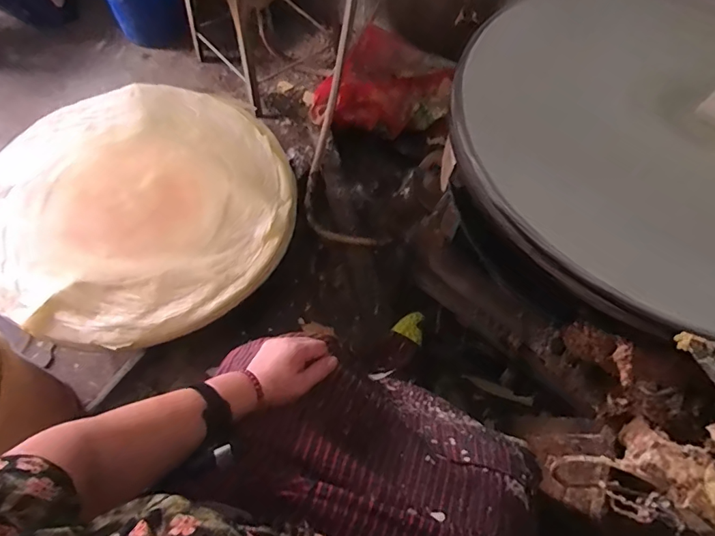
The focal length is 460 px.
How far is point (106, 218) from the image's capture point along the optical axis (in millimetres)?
1084

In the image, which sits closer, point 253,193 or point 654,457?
point 654,457

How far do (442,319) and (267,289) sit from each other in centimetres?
49.0

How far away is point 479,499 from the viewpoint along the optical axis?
0.609 metres

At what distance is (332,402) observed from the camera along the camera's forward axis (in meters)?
0.685

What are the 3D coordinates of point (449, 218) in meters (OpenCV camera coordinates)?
(0.198, -0.106, 0.996)

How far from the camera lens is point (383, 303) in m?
1.285

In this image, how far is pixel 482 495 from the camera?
2.013ft

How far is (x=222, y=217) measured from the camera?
1076mm

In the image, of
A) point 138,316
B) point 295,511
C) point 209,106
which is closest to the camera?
point 295,511

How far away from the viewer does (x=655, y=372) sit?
2.155 feet

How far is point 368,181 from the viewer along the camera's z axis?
62.95 inches

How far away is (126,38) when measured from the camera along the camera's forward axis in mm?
1785

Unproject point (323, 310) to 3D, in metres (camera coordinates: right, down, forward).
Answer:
(-0.102, 0.125, 1.362)

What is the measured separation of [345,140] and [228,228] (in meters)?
0.590

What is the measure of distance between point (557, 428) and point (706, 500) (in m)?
0.545

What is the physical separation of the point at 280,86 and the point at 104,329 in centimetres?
109.8

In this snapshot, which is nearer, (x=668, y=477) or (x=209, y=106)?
(x=668, y=477)

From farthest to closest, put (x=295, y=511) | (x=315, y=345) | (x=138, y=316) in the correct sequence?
(x=138, y=316) > (x=315, y=345) > (x=295, y=511)

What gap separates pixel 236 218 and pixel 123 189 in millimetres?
301

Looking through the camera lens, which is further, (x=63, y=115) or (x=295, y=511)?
(x=63, y=115)

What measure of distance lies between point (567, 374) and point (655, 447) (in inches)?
12.79

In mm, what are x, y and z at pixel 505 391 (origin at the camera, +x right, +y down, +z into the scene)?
(389, 323, 1222)
